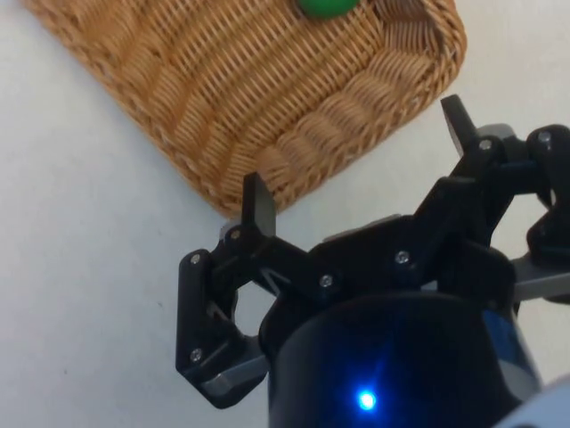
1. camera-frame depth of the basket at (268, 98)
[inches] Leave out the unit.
15.1
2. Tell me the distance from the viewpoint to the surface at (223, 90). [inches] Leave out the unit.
14.9
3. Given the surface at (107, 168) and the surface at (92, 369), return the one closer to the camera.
surface at (107, 168)
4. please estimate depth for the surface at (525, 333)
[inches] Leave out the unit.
20.4
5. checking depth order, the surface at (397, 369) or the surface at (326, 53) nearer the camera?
surface at (397, 369)
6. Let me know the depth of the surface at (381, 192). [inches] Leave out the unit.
17.2
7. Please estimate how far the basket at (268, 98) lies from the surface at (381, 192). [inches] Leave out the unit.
4.8
